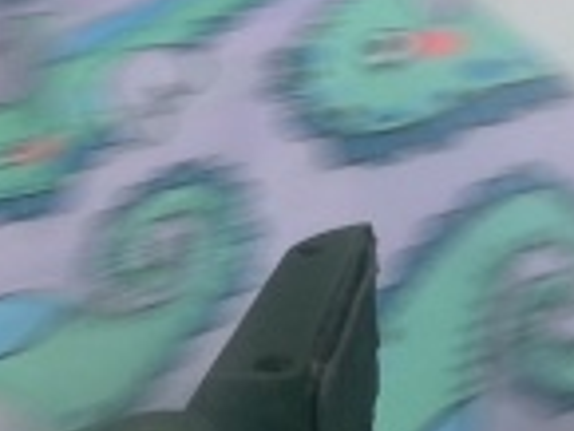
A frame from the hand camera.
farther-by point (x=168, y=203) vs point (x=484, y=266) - 3.4 centimeters
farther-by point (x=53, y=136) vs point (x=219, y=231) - 3.4 centimeters
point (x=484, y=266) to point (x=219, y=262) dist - 5.5 centimeters
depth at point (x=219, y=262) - 18.6 centimeters
